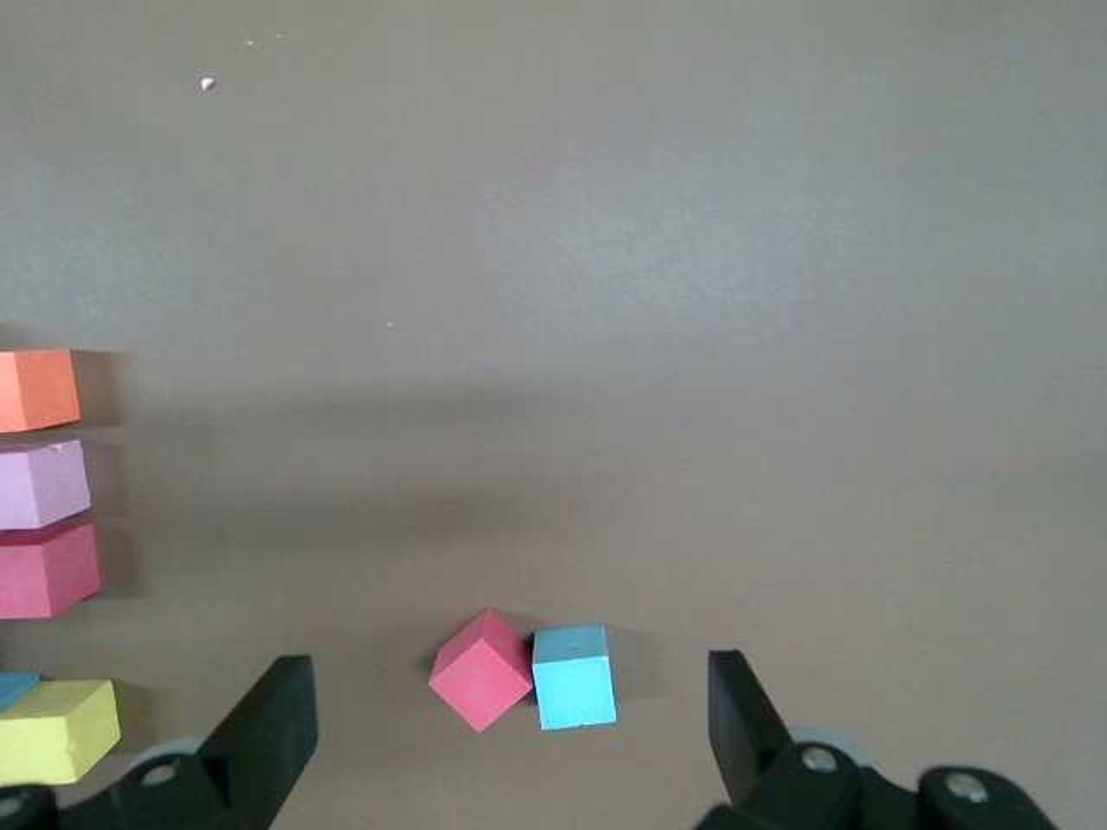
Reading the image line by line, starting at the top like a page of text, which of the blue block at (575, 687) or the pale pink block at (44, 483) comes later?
the blue block
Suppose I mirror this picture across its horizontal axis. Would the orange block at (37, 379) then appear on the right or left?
left
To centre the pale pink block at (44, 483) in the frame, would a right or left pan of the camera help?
left
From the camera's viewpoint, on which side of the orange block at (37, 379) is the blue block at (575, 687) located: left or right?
right
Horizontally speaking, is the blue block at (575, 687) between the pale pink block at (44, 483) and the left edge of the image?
no
